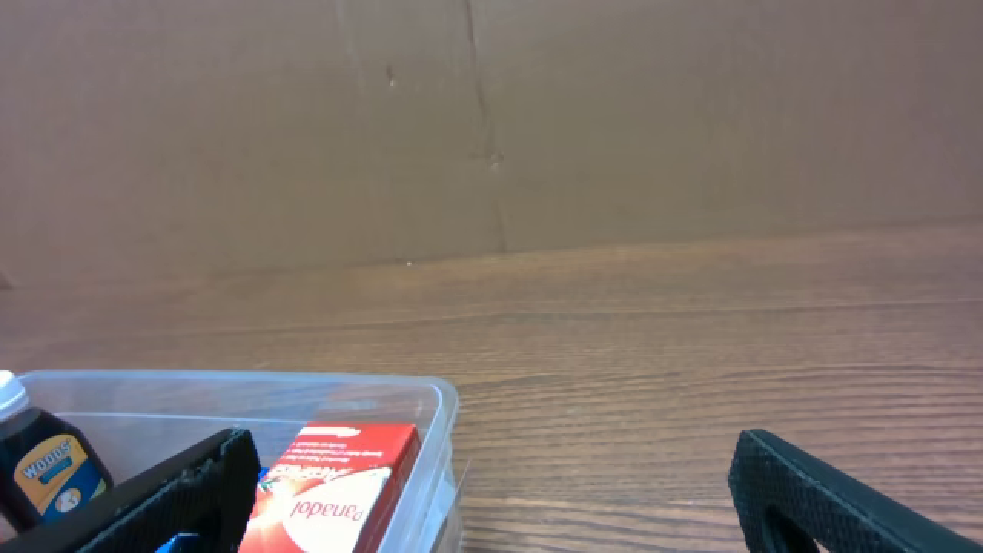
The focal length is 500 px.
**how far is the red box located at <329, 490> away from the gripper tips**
Approx. 17.3 cm.

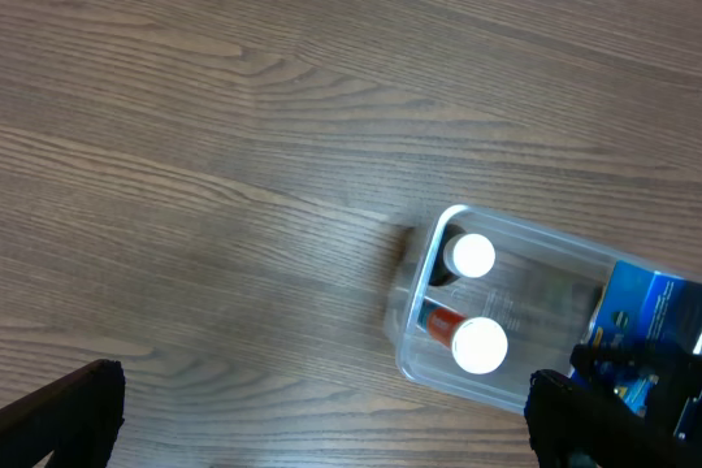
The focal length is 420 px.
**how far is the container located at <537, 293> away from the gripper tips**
Approx. 37.5 cm.

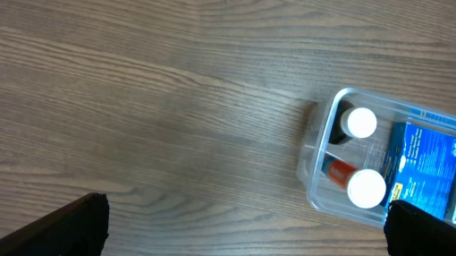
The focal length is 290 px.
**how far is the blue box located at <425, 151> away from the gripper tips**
Approx. 35.7 cm.

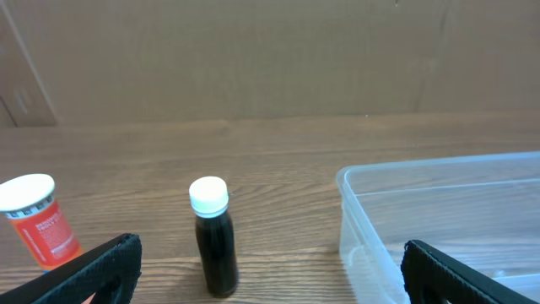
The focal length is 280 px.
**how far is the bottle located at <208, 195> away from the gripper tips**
Approx. 12.3 cm.

